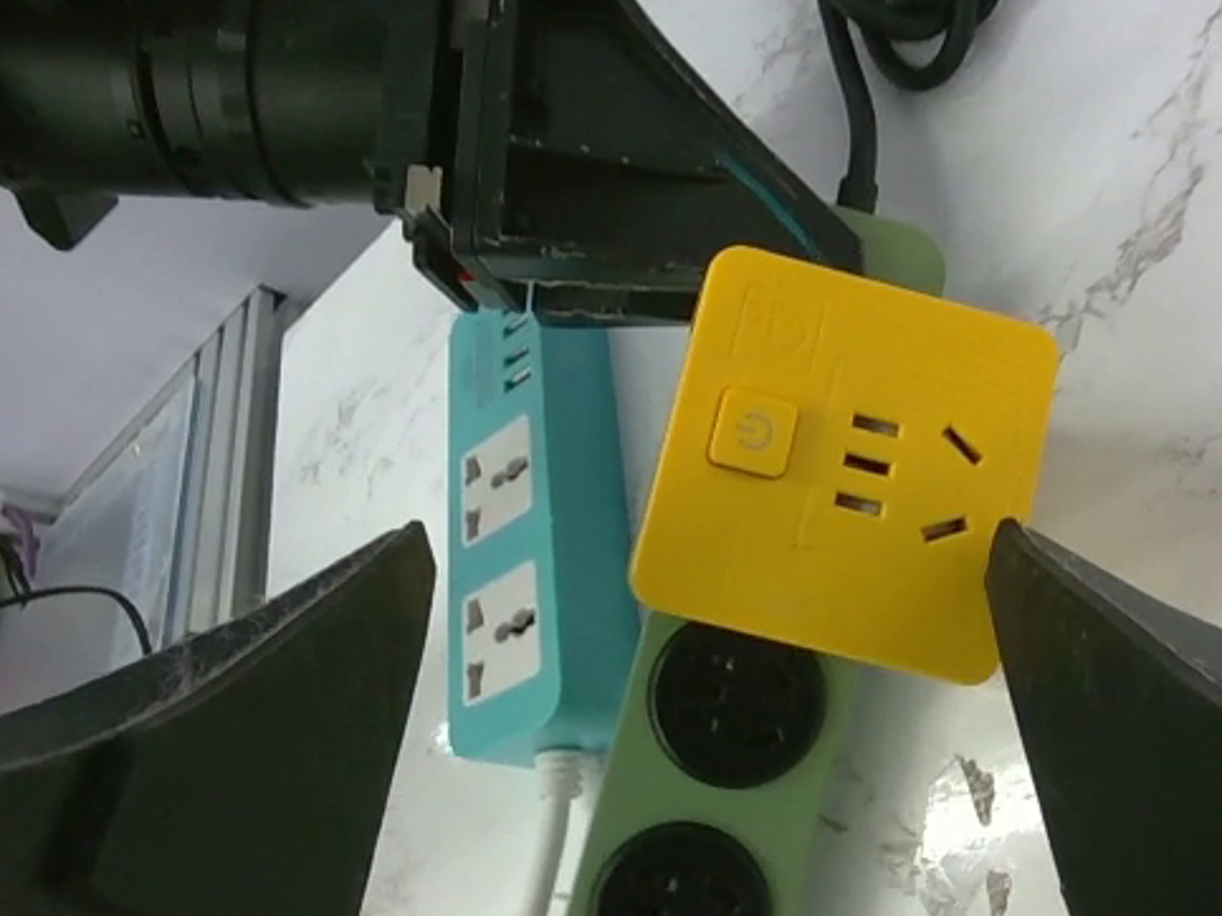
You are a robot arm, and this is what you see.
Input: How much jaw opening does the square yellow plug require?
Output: 5.7 centimeters.
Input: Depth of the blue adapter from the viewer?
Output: 27.0 centimeters.
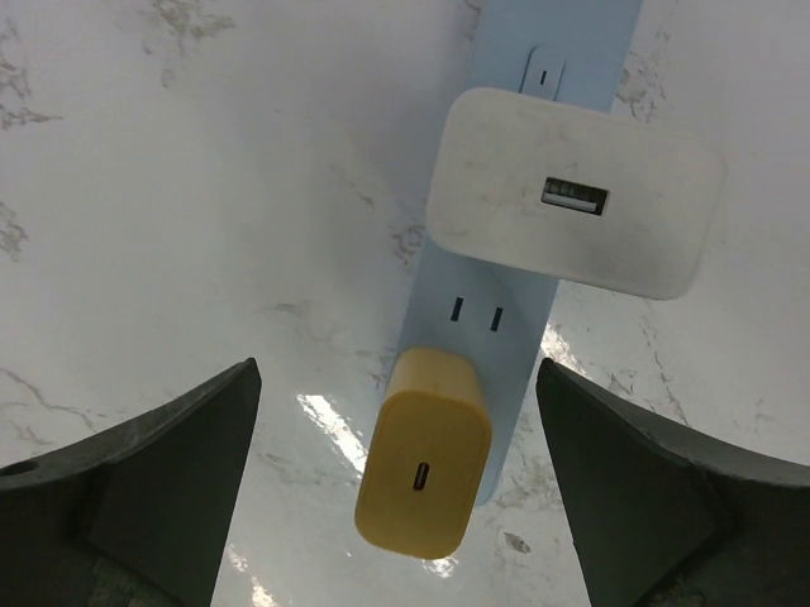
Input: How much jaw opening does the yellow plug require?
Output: 2.7 centimeters.
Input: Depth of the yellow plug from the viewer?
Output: 11.7 centimeters.
